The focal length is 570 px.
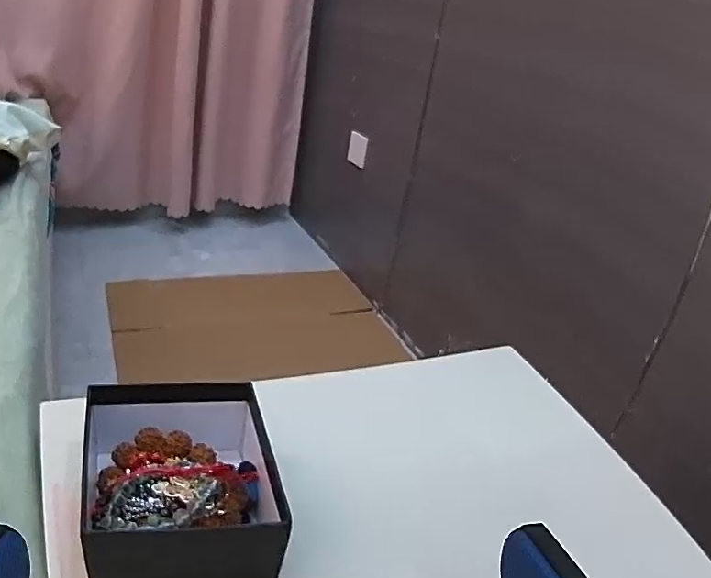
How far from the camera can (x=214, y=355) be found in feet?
3.912

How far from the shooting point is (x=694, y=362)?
0.696 meters

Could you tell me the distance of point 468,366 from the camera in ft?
1.690

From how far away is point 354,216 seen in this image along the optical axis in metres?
1.569

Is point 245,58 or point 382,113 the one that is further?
point 245,58

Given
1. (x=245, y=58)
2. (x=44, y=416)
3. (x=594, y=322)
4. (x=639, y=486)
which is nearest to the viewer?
(x=44, y=416)

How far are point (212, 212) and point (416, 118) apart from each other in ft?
2.960

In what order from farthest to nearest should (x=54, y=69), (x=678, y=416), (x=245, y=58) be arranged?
(x=245, y=58), (x=54, y=69), (x=678, y=416)

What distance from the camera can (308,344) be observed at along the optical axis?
4.242ft

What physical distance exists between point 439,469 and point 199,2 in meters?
1.472

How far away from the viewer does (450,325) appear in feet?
3.999

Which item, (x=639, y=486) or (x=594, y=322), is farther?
(x=594, y=322)

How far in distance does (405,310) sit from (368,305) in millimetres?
166

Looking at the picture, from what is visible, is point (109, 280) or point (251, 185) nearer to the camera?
point (109, 280)

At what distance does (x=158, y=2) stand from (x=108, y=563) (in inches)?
62.02

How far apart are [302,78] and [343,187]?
1.347 feet

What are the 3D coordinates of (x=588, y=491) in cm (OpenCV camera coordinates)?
(18.6, 14.8, 39.3)

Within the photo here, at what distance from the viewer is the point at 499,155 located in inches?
41.36

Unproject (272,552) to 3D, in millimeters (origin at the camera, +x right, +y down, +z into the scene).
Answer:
(-39, 131, 258)

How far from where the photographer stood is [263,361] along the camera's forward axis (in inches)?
47.41

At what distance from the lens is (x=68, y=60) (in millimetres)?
1352

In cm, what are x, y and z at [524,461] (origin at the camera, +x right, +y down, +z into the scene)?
(13.5, 12.9, 41.3)

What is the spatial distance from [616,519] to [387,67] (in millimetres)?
1239
